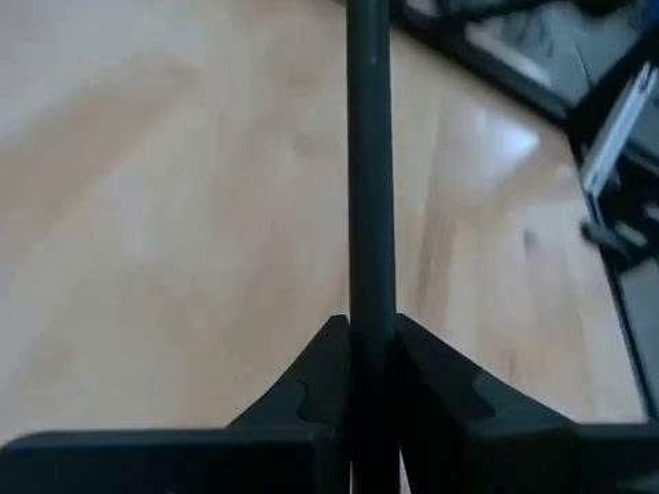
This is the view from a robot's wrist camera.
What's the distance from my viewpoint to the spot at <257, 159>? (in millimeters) 287 millimeters.
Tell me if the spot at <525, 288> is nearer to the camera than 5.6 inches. No.
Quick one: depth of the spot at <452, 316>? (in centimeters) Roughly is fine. 28 centimeters.
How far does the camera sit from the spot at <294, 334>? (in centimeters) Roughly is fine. 22 centimeters.
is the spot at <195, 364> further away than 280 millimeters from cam No.
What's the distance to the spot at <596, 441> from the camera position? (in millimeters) 34 millimeters.
